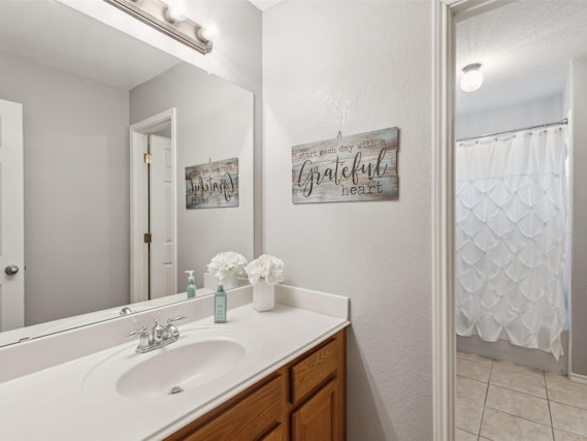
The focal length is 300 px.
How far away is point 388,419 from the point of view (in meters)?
1.25

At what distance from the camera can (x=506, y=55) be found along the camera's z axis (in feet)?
7.01

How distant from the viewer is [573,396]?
83.8 inches

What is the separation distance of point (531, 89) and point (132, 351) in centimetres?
352

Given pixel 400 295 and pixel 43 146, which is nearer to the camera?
pixel 43 146

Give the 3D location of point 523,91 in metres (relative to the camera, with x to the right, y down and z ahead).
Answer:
(2.05, -1.15, 2.72)

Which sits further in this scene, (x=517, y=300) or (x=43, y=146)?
(x=517, y=300)

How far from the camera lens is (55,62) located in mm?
935

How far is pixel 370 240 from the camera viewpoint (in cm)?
129

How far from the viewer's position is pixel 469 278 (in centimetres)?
268

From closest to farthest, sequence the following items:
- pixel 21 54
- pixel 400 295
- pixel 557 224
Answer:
1. pixel 21 54
2. pixel 400 295
3. pixel 557 224

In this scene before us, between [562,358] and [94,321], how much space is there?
322 centimetres

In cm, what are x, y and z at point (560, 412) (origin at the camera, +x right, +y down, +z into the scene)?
(171, 123, 196)

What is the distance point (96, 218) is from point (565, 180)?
3.09 meters

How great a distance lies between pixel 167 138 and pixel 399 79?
3.30 ft

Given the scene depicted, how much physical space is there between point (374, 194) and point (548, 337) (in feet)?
7.39

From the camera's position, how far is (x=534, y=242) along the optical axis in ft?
7.96

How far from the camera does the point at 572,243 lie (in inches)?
90.2

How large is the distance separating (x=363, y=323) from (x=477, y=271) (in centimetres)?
186

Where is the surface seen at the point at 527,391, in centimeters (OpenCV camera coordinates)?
(167, 122, 218)

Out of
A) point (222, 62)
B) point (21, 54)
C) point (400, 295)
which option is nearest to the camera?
point (21, 54)

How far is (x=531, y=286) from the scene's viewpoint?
96.2 inches
